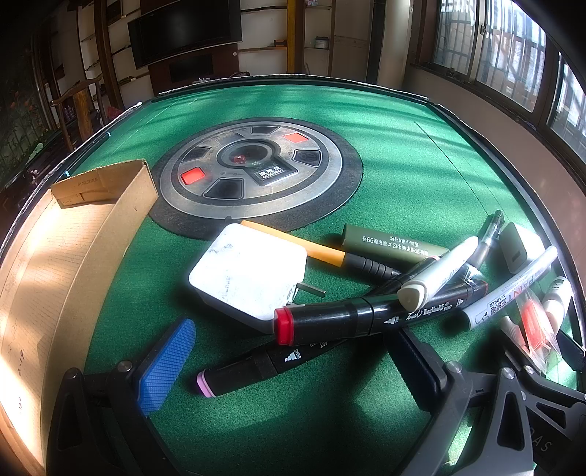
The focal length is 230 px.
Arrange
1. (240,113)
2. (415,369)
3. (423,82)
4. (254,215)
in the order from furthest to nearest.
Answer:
(423,82) → (240,113) → (254,215) → (415,369)

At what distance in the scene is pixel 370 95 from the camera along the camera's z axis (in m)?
0.418

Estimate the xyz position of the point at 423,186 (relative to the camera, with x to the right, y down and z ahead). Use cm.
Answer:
(13.6, -6.7, 19.2)

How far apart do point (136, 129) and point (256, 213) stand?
39.7 centimetres

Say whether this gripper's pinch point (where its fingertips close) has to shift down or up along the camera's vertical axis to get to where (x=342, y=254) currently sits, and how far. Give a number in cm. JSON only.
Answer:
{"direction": "up", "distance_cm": 3.4}

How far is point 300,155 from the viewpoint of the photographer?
0.701 ft

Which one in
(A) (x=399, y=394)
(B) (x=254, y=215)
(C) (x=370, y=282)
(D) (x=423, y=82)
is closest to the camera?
(A) (x=399, y=394)

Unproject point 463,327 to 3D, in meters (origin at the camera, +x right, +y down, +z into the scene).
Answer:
(0.112, 0.048, 0.107)

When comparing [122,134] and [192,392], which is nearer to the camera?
[192,392]

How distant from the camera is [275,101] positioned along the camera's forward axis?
34.6cm

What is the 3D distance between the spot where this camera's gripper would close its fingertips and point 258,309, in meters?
0.038

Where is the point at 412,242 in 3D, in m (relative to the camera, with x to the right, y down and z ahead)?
(0.081, -0.007, 0.133)

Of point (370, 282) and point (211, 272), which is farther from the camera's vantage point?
point (370, 282)

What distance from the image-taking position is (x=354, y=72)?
1.511 metres

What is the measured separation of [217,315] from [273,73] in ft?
8.080

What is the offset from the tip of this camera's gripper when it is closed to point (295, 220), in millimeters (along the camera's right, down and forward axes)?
(4, -58, 29)

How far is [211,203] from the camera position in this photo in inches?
6.75

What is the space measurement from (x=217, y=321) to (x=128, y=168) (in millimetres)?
159

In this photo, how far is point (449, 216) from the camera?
168 mm

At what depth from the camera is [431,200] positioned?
0.180m

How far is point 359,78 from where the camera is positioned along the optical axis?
1543 mm

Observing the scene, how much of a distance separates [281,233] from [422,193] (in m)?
0.149

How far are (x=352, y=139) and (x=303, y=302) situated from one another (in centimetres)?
22.0

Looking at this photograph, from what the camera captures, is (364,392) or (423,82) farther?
(423,82)

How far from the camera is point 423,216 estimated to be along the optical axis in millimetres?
167

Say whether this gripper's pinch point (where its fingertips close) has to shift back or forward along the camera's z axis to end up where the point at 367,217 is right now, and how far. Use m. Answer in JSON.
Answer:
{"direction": "forward", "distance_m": 0.033}

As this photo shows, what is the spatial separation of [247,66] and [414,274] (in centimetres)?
251.7
